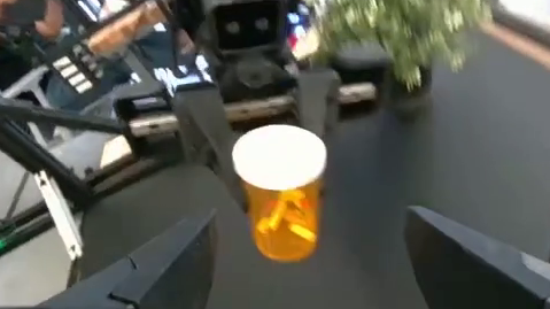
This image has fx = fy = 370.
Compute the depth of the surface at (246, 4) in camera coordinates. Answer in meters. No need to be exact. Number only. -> 0.22
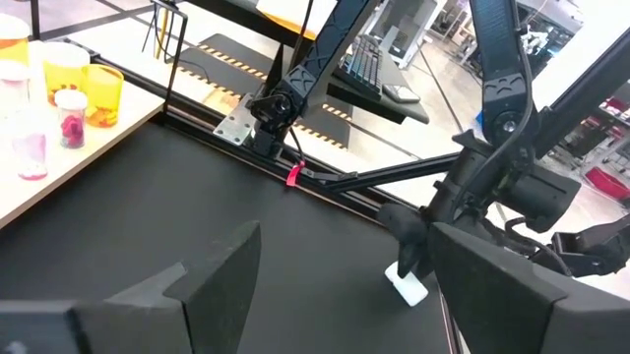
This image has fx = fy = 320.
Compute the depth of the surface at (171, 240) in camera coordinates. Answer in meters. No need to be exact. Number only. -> 0.38
